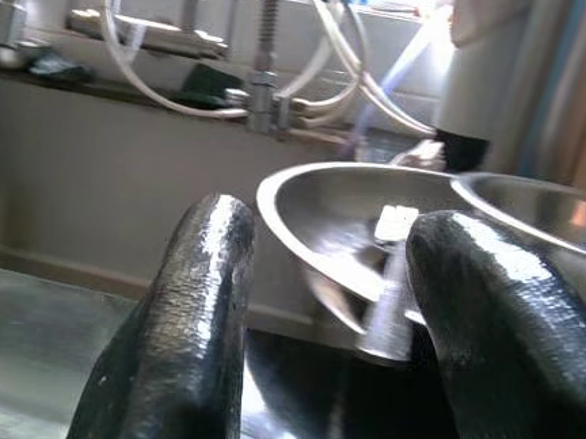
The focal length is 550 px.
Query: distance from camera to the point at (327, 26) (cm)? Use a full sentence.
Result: The depth of the point at (327, 26) is 52.4 centimetres.
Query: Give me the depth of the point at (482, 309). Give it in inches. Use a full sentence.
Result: Along the camera's viewing axis, the point at (482, 309) is 2.8 inches out.
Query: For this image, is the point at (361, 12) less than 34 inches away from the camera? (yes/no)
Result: yes
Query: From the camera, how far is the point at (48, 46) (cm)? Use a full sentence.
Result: The point at (48, 46) sits 60.8 centimetres from the camera.
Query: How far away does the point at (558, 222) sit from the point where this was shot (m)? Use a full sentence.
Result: The point at (558, 222) lies at roughly 0.277 metres from the camera.
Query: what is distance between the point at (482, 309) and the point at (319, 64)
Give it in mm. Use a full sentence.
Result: Measured in 3D, the distance from the point at (482, 309) to the point at (319, 64) is 539 millimetres.
